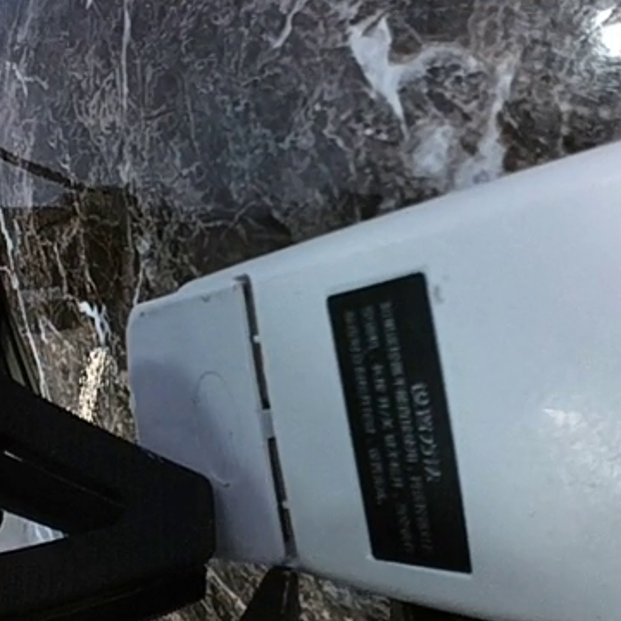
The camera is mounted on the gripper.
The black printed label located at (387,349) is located 50 millimetres from the end effector's fingertips.
